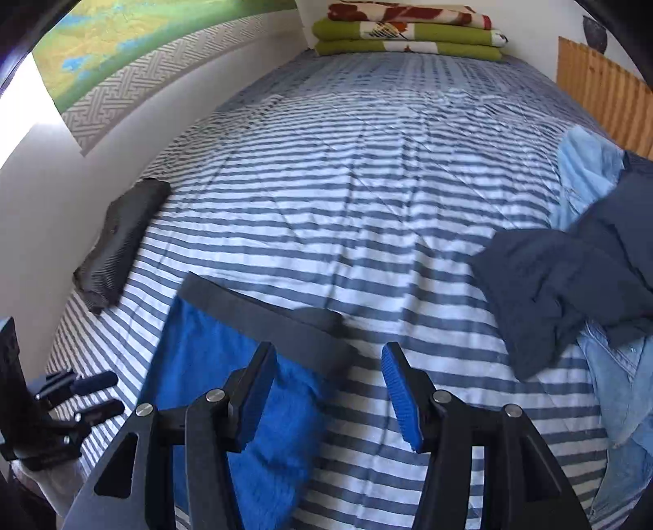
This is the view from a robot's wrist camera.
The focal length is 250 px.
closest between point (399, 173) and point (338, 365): point (338, 365)
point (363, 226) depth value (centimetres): 25
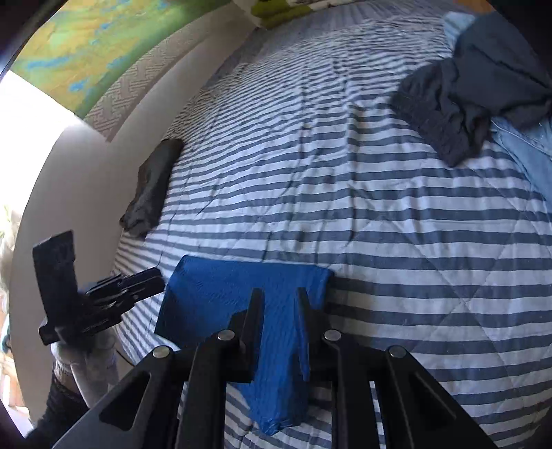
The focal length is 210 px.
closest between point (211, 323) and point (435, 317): point (435, 317)
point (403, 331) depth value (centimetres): 13
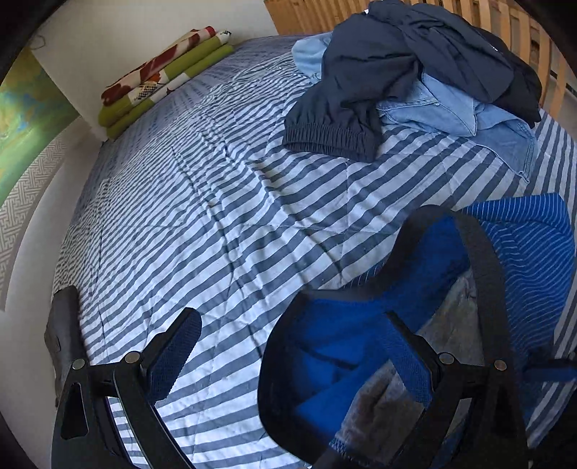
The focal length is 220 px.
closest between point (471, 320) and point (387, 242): point (471, 320)
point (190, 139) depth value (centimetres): 37
